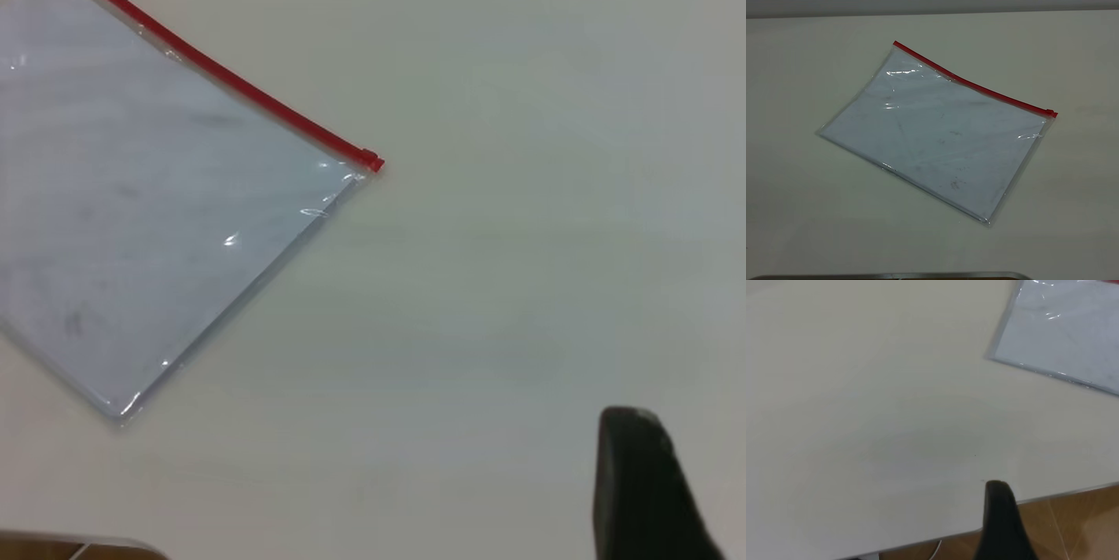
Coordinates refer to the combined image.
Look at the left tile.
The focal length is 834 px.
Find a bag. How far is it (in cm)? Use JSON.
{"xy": [150, 190], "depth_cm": 56.2}
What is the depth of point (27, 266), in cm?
53.3
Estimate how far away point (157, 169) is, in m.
0.571
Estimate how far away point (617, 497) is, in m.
0.101
